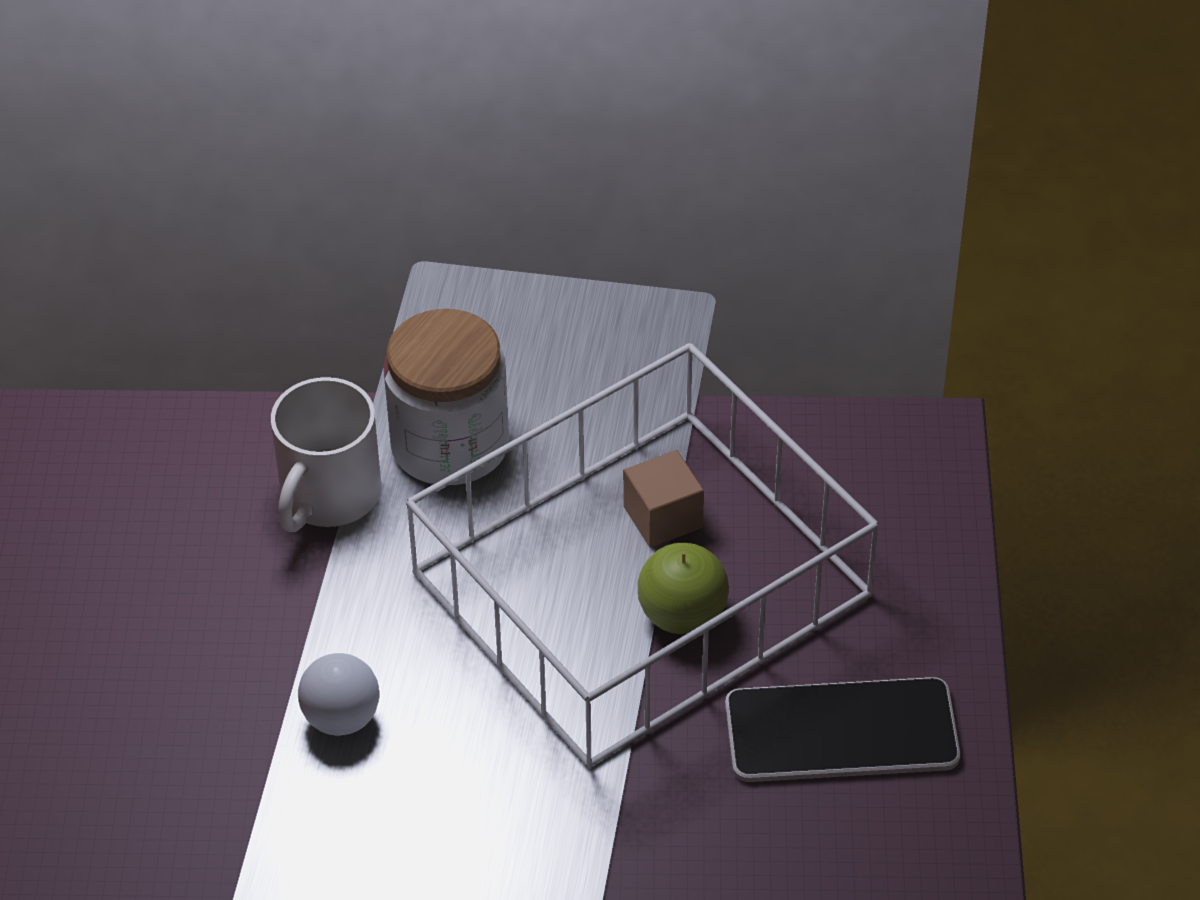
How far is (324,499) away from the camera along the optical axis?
221.0cm

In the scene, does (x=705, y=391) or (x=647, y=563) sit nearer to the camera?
(x=647, y=563)

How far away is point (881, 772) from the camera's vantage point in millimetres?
2086

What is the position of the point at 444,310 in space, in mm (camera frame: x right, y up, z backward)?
(-114, 102, -2228)

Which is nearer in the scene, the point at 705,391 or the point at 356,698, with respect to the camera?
the point at 356,698

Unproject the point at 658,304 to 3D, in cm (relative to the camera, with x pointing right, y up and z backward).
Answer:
(4.6, 11.4, -237.8)

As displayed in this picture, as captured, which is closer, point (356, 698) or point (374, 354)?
point (356, 698)

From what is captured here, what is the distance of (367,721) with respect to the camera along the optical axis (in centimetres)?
209.3

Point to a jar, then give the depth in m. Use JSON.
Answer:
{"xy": [445, 394], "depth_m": 2.181}

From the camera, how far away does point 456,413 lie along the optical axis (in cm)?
219.2

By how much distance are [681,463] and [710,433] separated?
0.076 metres

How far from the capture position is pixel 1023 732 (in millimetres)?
3258

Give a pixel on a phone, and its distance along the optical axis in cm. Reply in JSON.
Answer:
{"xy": [841, 729], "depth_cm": 210.4}

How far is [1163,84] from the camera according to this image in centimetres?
392.3

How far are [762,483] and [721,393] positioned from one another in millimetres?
521

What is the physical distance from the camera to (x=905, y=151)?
2532mm

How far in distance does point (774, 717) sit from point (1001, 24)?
207.2 cm

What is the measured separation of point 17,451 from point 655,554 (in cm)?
50.2

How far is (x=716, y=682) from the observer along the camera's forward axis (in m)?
2.131
